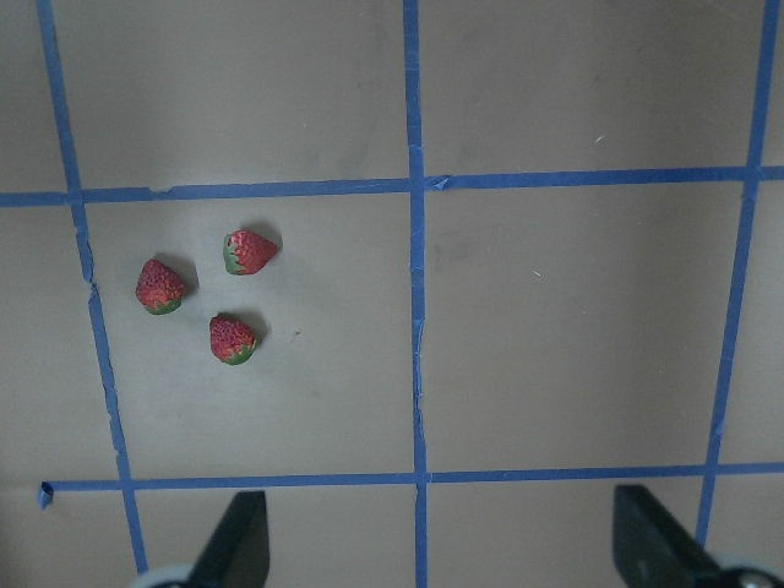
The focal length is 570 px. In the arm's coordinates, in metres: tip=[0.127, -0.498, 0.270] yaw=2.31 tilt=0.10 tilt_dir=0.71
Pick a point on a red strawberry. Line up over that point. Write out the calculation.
Red strawberry: pixel (159, 287)
Where the gripper would land: (414, 299)
Error right in the picture ≈ -0.176 m
Error up in the picture ≈ 0.019 m
Picture right, in the arm's axes = (cos(yaw), sin(yaw)) = (cos(2.31), sin(2.31)) = (-0.674, 0.739)
Picture up, in the arm's axes = (-sin(yaw), cos(yaw)) = (-0.739, -0.674)
Move = error right × picture right + error up × picture up = -0.176 × (-0.674, 0.739) + 0.019 × (-0.739, -0.674) = (0.105, -0.143) m
Target = tip + move = (0.127, -0.498) + (0.105, -0.143) = (0.232, -0.641) m
Length of the move = √(0.105² + (-0.143)²) = 0.177 m
Lined up to begin with (within 0.02 m)? 0.177 ≥ 0.02, so no
